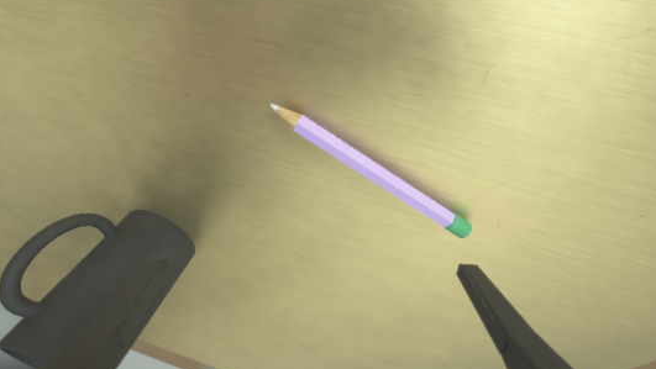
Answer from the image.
> Estimate how far from the lens point (230, 351) is.
a. 972 millimeters
b. 2096 millimeters
c. 451 millimeters
d. 4519 millimeters
c
> Please report the distance between the lens and the mug located at (88, 281).
a. 202 millimeters
b. 121 millimeters
a
> depth from camera for the pencil located at (374, 172)
a. 157 millimeters
b. 253 millimeters
a
> Calculate the distance from the mug located at (88, 281) to point (452, 288).
a. 135 millimeters
b. 256 millimeters
b
> From where the camera stands, is point (222, 103) or point (540, 328) closer?
a. point (540, 328)
b. point (222, 103)
b
> What distance separates point (452, 288) from the camera?
a. 144 millimeters
b. 93 millimeters
c. 222 millimeters
c
> How far off is point (625, 186) from whoever took this picture?
a. 100 millimeters
b. 203 millimeters
c. 143 millimeters
c
> How far is the pencil located at (374, 172) from point (540, 328)?
a. 185 millimeters
b. 103 millimeters
a
